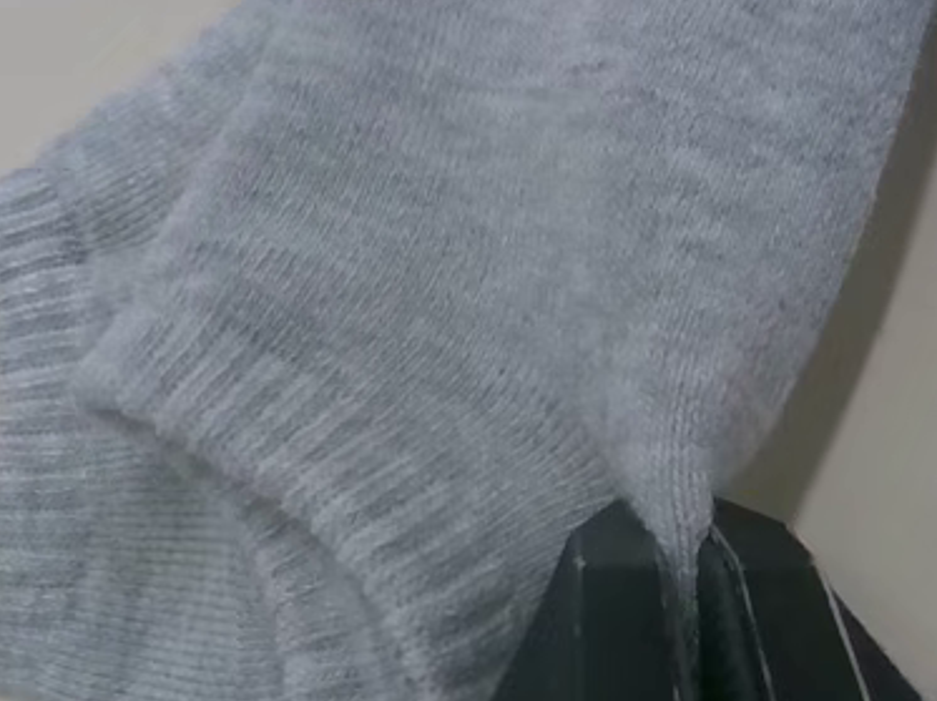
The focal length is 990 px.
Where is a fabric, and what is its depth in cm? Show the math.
Position in the image: (493, 272)
Endpoints: (227, 118), (776, 413)
Span in pixels = sqrt((776 - 227)^2 + (413 - 118)^2) = 623 px
Actual span ≈ 6.7 cm
Depth = focal length * actual span / span in pixels = 990 * 6.7 / 623 = 10.6 cm
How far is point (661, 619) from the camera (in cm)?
7.0
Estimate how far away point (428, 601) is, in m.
0.088
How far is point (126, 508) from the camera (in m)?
0.102
